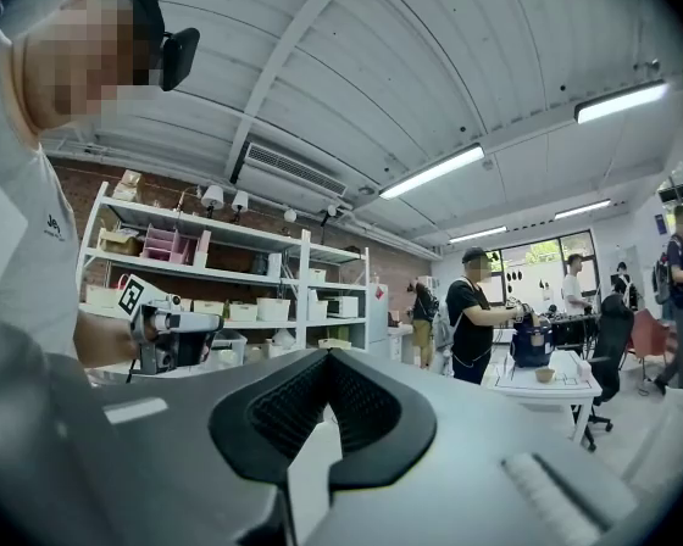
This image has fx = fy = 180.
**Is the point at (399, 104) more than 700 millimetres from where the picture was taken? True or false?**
True

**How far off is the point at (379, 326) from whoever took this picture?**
Roughly 274.3 centimetres

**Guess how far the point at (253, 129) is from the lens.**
Roughly 147.3 centimetres

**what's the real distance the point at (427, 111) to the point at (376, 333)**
Roughly 278.4 centimetres

